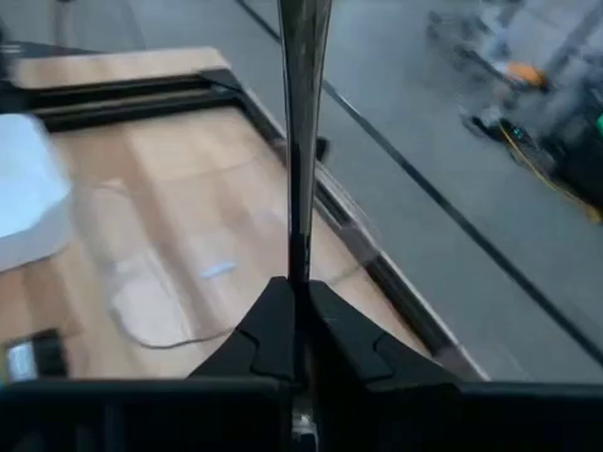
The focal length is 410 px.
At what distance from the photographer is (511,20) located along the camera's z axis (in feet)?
11.36

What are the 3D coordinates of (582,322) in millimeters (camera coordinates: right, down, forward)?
(1240, 428, 1932)

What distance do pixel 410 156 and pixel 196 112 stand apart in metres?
2.01

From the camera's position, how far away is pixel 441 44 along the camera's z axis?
12.370 feet

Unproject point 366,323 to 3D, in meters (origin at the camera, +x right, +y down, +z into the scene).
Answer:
(0.012, 0.019, 0.080)

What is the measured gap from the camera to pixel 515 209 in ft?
7.87

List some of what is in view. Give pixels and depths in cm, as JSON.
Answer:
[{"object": "slim dark utensil", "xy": [302, 138], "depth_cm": 9.3}]

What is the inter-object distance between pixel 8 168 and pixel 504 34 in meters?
3.94

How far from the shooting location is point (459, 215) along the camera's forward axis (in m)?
2.22

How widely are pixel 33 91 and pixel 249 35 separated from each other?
260.7 centimetres

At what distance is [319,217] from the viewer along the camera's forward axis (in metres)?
0.55

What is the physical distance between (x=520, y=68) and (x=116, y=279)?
382.6 cm

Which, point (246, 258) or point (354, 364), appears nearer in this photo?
point (354, 364)

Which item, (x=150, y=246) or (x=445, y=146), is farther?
(x=445, y=146)

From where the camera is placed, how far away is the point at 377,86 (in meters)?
2.98

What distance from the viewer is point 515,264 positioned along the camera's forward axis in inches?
81.82

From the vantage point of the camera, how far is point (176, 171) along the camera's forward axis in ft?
1.78

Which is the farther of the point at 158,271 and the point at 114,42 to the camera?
the point at 114,42
